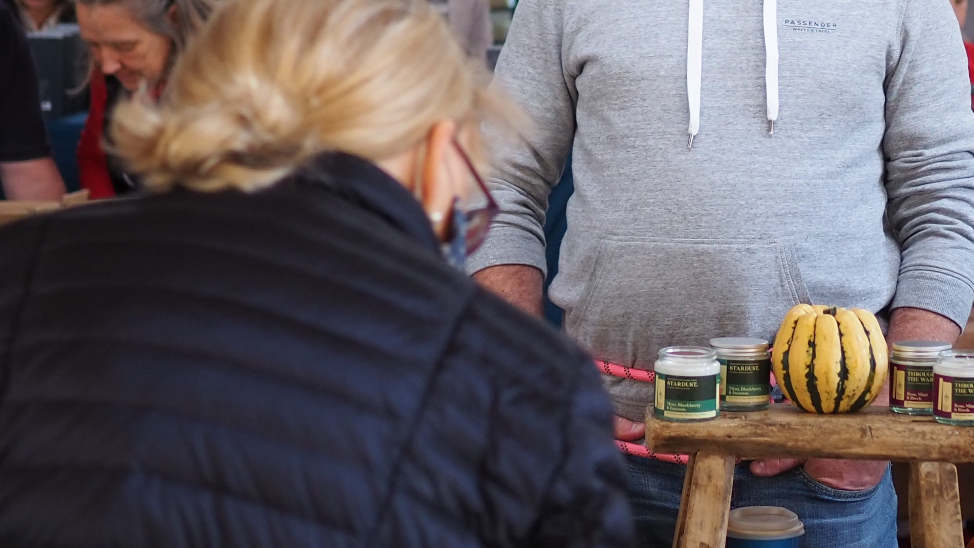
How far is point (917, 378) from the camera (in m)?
2.154
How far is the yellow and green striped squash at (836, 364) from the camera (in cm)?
214.8
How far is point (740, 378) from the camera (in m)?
2.176
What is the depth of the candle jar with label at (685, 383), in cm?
213.5
